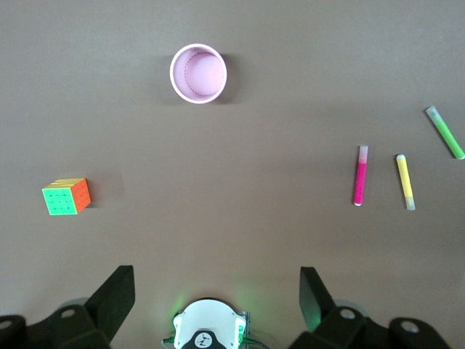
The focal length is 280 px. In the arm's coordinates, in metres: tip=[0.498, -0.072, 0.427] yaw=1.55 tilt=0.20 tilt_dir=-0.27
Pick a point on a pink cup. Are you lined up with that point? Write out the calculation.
Pink cup: pixel (197, 69)
Where the gripper would land: (239, 148)
Gap right in the picture ≈ -0.073 m
Gap up in the picture ≈ 0.154 m
Picture right, in the arm's axes = (cos(yaw), sin(yaw)) = (cos(1.55), sin(1.55)) = (0.021, 1.000)
Picture up, in the arm's axes = (-sin(yaw), cos(yaw)) = (-1.000, 0.021)
Move = gap right × picture right + gap up × picture up = -0.073 × (0.021, 1.000) + 0.154 × (-1.000, 0.021) = (-0.156, -0.070) m
Goal = tip + move = (0.498, -0.072) + (-0.156, -0.070) = (0.342, -0.142) m
Distance to move = √((-0.156)² + (-0.070)²) = 0.171 m
Lined up (within 0.02 m)? 0.171 ≥ 0.02, so no
